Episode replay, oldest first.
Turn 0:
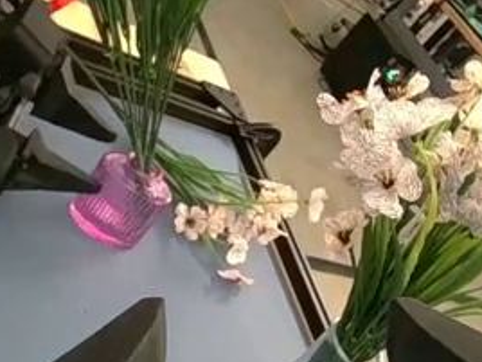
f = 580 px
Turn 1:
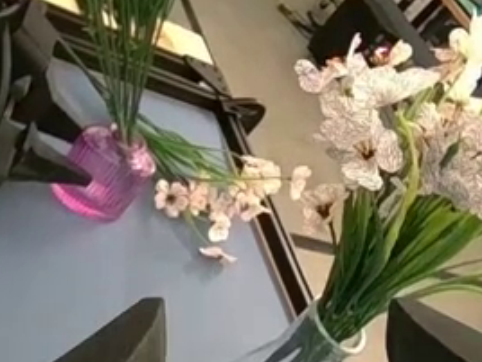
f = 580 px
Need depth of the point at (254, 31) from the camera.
132.6 inches
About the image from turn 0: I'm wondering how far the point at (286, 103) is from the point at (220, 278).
101.2 inches
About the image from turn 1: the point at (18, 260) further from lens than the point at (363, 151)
yes
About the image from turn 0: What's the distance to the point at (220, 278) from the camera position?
22.6 inches
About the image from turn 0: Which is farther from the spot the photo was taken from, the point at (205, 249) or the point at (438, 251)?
the point at (205, 249)
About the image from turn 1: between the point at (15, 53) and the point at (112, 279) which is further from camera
the point at (112, 279)
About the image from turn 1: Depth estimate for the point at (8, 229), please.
17.6 inches
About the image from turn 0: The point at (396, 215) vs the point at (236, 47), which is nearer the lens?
the point at (396, 215)
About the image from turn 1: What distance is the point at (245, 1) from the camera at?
143.2 inches
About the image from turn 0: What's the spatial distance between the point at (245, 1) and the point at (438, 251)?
147.9 inches
